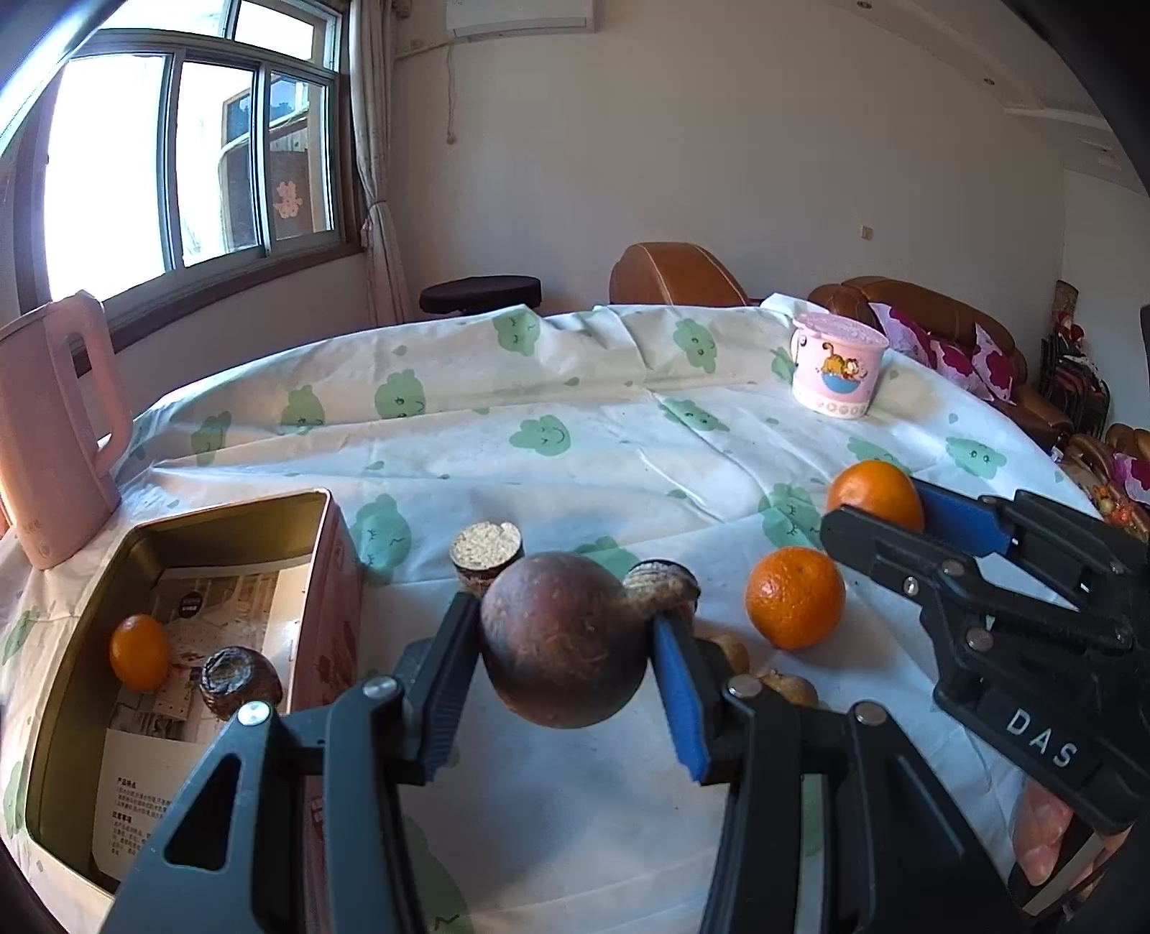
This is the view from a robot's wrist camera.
After a horizontal flip (left swapped with right), which half of the image would the small orange at (796, 591) be in, left or right?

left

If you set aside whichever of the dark round fruit at (565, 644) and the small orange at (796, 591) is farther from the camera, is the small orange at (796, 591) what remains?

no

With view-space z negative in front of the camera, would the dark round fruit at (565, 644) or the small orange at (796, 591) have a z of smaller magnitude? Answer the dark round fruit at (565, 644) or the small orange at (796, 591).

the dark round fruit

